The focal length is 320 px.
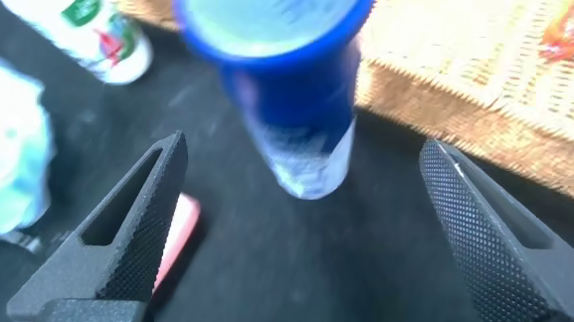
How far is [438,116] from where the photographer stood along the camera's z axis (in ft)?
0.683

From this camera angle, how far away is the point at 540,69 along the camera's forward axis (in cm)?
22.8

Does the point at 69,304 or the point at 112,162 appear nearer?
the point at 69,304

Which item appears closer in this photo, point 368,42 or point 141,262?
point 141,262

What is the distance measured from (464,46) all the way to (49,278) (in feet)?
0.901

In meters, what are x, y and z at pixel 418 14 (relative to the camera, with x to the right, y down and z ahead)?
(0.103, -0.115, 0.254)

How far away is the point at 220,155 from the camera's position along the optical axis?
253 mm

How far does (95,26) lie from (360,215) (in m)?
0.229

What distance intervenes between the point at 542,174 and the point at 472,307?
9.4cm

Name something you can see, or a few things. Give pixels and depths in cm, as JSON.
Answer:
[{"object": "upright spray can", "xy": [292, 69], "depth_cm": 7.4}]

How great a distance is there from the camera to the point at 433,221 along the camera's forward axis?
217 mm

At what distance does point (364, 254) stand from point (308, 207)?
0.049 m

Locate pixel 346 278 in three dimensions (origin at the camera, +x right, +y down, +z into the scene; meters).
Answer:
(0.040, 0.078, 0.216)

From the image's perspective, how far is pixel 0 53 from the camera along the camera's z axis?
0.316 m

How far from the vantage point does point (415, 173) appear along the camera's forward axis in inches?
8.95

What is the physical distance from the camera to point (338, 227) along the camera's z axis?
0.225 m

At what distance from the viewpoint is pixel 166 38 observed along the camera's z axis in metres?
0.292

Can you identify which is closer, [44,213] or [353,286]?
[353,286]
